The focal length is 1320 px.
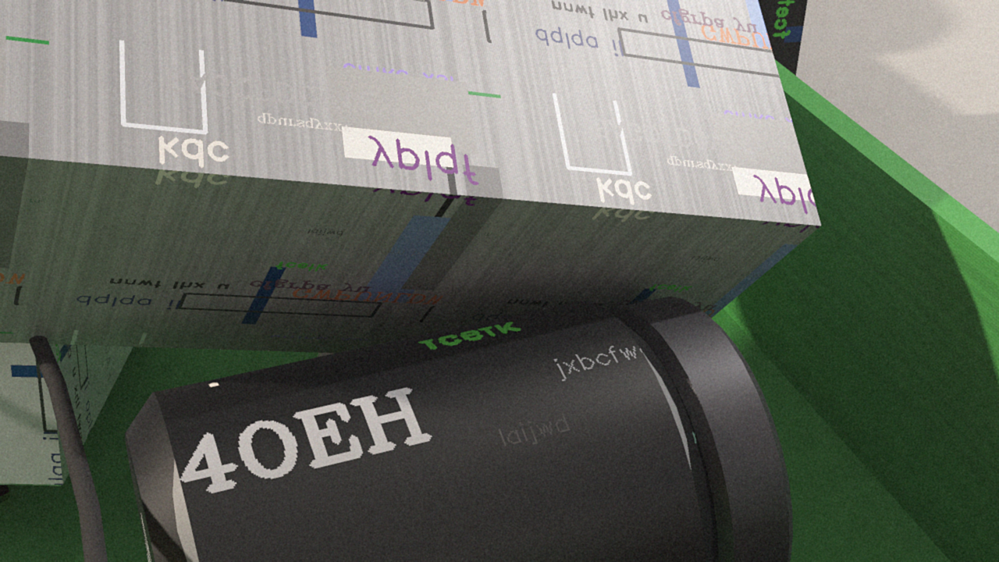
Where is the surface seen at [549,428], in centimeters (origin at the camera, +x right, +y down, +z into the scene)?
(0.8, 2.4, 21.9)

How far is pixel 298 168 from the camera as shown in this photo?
212 mm

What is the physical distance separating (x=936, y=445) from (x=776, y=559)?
6.9cm

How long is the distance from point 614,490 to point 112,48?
0.352 ft

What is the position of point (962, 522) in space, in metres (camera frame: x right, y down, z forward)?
(0.098, 0.051, 0.280)

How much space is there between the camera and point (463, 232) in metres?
0.23

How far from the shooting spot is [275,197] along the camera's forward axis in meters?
0.21

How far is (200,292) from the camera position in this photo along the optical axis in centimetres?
24.0

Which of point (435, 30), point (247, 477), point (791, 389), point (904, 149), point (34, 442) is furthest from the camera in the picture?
point (904, 149)

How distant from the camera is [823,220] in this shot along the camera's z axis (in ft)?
1.01

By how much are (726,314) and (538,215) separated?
14.2cm

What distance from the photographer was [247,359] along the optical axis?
0.34 metres

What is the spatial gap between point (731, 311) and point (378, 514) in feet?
0.58

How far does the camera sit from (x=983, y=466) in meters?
0.27

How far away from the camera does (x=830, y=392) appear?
0.32 metres

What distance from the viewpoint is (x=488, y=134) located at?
0.755ft

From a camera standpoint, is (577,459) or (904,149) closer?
(577,459)

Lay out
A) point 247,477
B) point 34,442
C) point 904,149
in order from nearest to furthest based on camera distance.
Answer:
point 247,477, point 34,442, point 904,149

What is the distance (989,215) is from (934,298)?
0.505 feet

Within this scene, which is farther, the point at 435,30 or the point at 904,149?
the point at 904,149

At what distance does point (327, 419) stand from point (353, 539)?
0.83 inches

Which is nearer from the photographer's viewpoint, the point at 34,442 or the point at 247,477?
the point at 247,477

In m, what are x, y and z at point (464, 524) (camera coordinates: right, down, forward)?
(-0.005, 0.039, 0.210)
